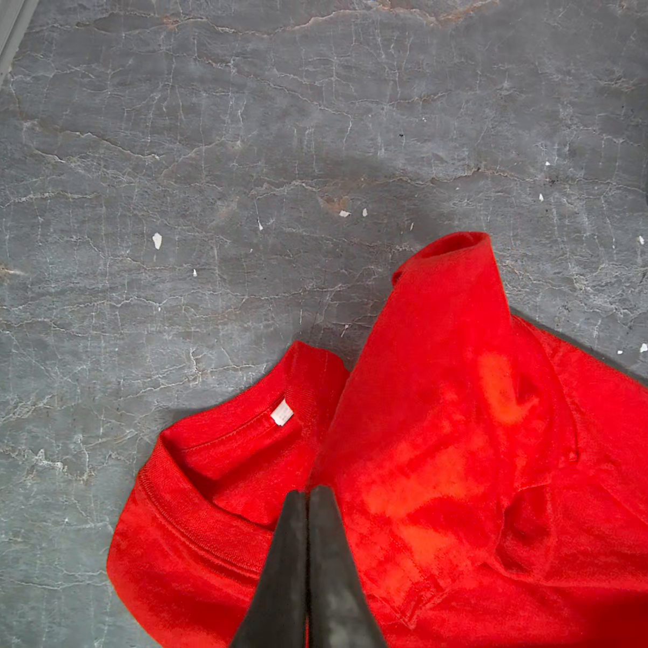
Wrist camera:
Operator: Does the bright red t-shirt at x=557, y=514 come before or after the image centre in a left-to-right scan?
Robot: after
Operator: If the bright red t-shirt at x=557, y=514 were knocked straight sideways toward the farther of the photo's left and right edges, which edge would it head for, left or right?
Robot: left
